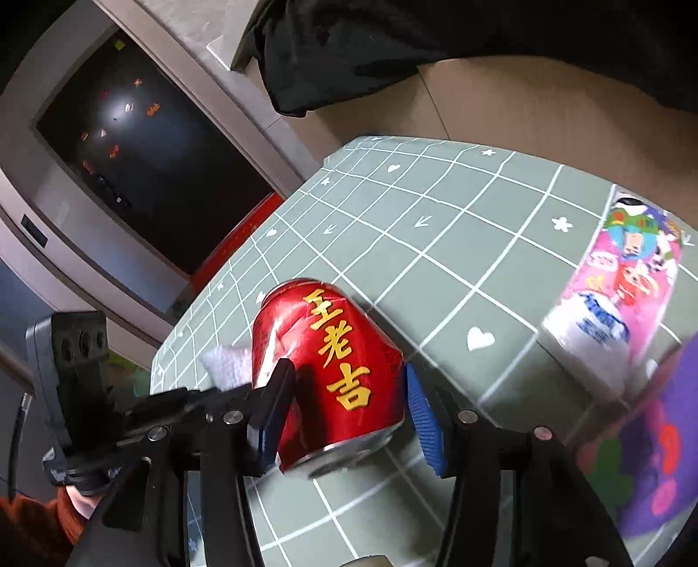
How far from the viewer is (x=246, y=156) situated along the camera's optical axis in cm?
61.2

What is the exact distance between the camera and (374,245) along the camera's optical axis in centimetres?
21.3

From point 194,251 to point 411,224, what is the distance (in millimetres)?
2184

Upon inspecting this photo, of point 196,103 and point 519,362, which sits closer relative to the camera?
point 519,362

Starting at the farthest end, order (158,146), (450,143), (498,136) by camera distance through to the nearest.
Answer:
(158,146) > (450,143) > (498,136)

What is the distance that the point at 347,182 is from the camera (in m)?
0.303

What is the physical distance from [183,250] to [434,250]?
2.218 metres

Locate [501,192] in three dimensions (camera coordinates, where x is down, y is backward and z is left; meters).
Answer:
(-0.078, -0.168, -0.117)

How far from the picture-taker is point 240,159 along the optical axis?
5.704 ft

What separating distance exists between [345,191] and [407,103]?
0.440 ft

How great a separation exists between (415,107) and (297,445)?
12.91 inches

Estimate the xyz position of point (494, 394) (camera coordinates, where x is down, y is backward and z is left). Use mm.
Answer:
(47, -109, -70)

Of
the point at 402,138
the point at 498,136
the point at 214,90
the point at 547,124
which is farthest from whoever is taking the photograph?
the point at 214,90

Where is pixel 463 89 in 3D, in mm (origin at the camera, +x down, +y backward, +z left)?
(-188, -172, -105)

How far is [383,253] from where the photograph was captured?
202 mm

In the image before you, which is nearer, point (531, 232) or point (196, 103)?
point (531, 232)

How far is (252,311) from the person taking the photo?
0.259 metres

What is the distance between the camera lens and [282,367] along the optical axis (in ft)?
0.355

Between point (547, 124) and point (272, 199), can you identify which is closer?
point (547, 124)

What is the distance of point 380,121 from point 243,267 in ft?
0.907

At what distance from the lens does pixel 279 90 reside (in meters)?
0.323

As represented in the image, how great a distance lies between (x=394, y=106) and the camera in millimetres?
268

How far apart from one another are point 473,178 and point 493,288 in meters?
0.111
